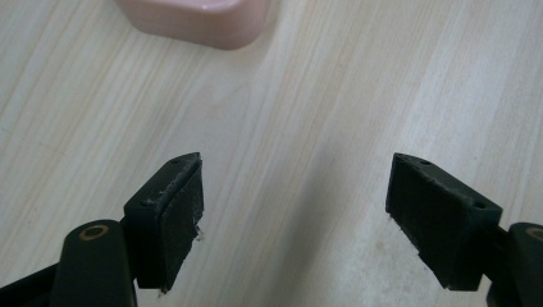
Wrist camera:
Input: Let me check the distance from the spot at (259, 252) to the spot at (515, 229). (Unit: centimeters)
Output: 10.8 cm.
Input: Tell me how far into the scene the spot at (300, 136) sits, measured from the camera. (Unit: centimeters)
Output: 15.1 cm.
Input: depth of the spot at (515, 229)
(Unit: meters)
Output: 0.063 m.
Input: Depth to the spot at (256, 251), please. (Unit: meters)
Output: 0.145 m.
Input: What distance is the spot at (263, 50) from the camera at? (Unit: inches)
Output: 6.3 in.
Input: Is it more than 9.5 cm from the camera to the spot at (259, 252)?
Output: Yes.
